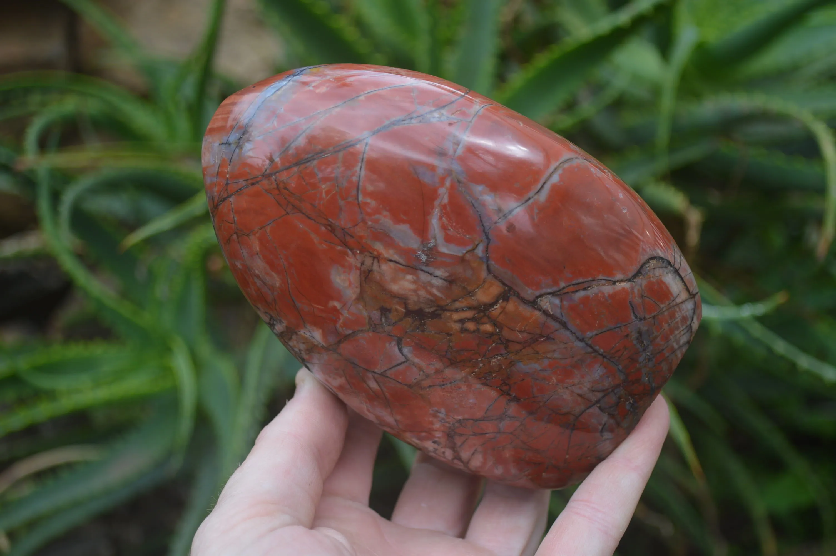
1. Compute the real length of the polished red jasper stone at (447, 265).
15.0 cm
2. Judging by the image, how wide do you think the polished red jasper stone at (447, 265) is?
9.7 cm
3. Depth to the polished red jasper stone at (447, 265), please.
22.6 cm
